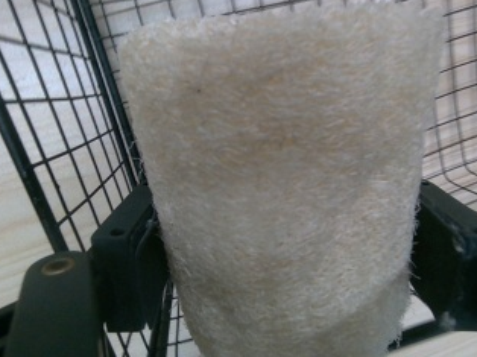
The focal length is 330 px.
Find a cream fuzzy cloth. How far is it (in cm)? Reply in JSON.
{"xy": [280, 97], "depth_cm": 5.0}
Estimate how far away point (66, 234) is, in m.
0.151
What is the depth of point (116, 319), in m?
0.071
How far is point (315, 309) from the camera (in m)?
0.065
